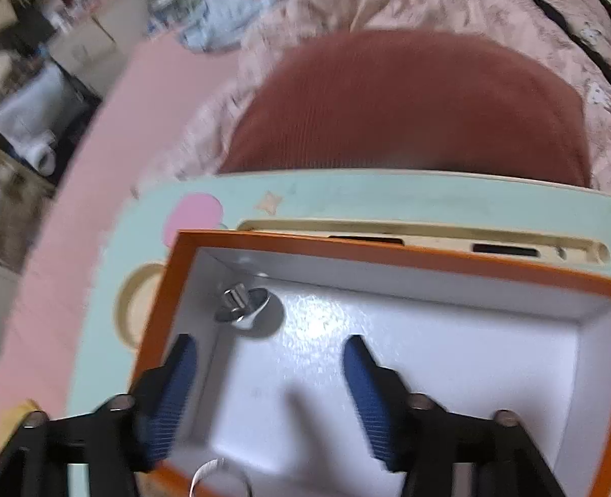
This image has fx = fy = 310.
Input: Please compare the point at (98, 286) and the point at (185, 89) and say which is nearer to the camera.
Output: The point at (98, 286)
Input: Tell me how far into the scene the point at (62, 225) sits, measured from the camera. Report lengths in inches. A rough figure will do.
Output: 24 inches
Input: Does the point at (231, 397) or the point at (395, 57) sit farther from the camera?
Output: The point at (395, 57)
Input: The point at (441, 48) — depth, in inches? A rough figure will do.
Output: 8 inches
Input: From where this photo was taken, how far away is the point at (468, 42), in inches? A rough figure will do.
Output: 8 inches
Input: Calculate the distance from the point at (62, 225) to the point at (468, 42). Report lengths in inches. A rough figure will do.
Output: 34 inches
